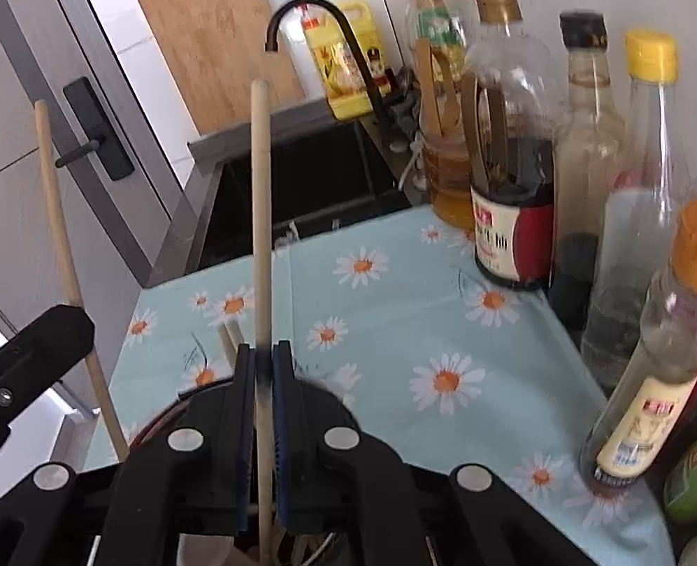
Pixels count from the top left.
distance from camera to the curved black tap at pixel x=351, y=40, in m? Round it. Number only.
0.69
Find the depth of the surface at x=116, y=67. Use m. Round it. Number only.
0.78
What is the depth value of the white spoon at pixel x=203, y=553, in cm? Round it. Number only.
13
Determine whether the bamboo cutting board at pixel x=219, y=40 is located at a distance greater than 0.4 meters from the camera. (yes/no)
yes
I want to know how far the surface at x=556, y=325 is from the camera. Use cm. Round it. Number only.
35
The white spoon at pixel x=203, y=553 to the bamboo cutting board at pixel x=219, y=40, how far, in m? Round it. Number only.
0.91
